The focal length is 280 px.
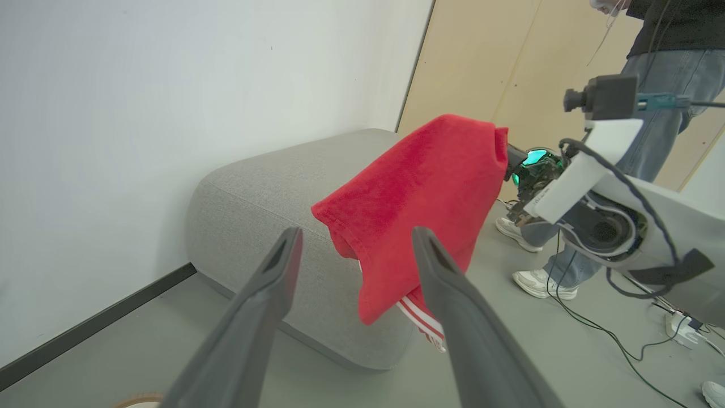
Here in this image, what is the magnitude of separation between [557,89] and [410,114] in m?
0.830

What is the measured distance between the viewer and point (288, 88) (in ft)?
2.615

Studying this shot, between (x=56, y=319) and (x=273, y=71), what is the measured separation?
689 millimetres

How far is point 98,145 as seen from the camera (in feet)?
1.441

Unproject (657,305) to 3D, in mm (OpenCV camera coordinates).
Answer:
(1207, 444, 1055)

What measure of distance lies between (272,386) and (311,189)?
395mm

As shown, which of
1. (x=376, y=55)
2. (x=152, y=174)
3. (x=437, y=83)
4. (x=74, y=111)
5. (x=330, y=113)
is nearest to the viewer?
(x=74, y=111)

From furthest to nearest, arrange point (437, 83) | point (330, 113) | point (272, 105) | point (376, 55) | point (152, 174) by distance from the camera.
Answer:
1. point (437, 83)
2. point (376, 55)
3. point (330, 113)
4. point (272, 105)
5. point (152, 174)

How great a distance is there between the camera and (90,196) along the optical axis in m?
0.460

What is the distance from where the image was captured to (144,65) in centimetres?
45.1

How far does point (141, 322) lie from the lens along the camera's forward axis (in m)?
0.577

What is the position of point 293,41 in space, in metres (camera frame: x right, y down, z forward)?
(-0.177, -0.414, 0.735)

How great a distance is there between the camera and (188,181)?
62.8cm

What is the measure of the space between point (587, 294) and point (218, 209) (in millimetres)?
1307

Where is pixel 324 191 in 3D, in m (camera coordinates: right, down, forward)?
(-0.072, -0.010, 0.571)

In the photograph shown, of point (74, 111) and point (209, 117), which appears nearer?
point (74, 111)

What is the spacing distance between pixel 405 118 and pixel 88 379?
183.1 cm

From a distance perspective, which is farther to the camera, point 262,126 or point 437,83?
point 437,83

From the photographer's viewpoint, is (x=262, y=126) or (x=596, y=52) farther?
(x=596, y=52)

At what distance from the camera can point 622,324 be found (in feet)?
3.042

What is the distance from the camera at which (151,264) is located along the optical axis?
632mm

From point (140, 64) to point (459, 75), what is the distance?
1.632 meters

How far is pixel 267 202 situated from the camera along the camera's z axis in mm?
532
